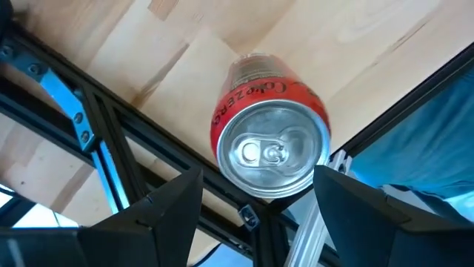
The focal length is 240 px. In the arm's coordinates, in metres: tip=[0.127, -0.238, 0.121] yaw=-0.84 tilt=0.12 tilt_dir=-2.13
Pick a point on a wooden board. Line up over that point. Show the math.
Wooden board: pixel (157, 47)
Where the gripper would land: (245, 93)
Error right in the picture ≈ -0.076 m
Error up in the picture ≈ 0.041 m
Picture right, in the arm's axes = (cos(yaw), sin(yaw)) = (cos(-0.84), sin(-0.84)) = (0.667, -0.745)
Picture up, in the arm's axes = (-sin(yaw), cos(yaw)) = (0.745, 0.667)
Move = error right × picture right + error up × picture up = -0.076 × (0.667, -0.745) + 0.041 × (0.745, 0.667) = (-0.020, 0.084) m
Goal = tip + move = (0.127, -0.238) + (-0.020, 0.084) = (0.107, -0.154) m
Length of the move = √((-0.020)² + 0.084²) = 0.086 m
Lined up already (within 0.02 m)? 0.086 ≥ 0.02, so no
